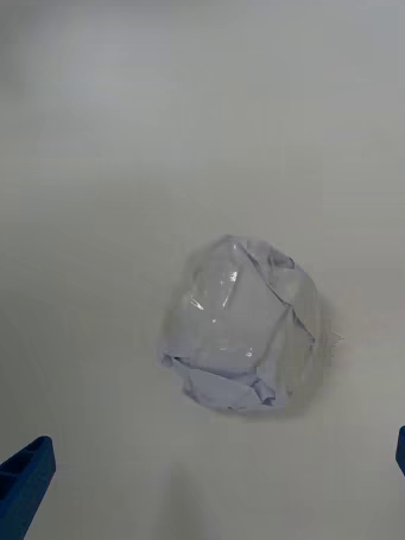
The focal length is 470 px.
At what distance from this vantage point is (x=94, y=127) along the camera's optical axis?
0.32 meters

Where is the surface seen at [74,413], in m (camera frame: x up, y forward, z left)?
(-0.075, 0.241, 0.067)

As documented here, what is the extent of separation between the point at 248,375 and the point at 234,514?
79mm

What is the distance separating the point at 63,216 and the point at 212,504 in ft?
0.61

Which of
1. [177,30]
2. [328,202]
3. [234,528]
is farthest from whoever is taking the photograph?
[177,30]

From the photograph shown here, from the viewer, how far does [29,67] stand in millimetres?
343

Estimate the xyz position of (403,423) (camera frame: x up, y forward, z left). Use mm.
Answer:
(-76, 222, -100)

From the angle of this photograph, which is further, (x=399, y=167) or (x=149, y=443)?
(x=399, y=167)

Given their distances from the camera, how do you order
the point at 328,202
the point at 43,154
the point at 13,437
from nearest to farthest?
1. the point at 13,437
2. the point at 328,202
3. the point at 43,154

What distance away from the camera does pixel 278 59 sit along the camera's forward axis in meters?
0.32

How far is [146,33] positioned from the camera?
1.133 ft

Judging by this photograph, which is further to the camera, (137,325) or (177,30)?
(177,30)

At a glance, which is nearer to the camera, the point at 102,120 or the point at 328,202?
the point at 328,202

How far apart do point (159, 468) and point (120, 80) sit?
0.827ft

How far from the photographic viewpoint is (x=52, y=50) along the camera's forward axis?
1.142ft

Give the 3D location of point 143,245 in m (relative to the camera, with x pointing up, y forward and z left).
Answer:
(0.014, 0.277, 0.034)

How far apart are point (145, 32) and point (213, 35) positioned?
48mm

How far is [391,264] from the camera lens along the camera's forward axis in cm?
25.7

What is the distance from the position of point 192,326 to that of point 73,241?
0.12 m

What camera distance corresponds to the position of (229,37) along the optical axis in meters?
0.34

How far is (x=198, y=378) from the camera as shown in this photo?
0.19 meters

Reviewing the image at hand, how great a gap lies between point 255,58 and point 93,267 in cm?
18.0

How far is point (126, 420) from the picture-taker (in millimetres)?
237
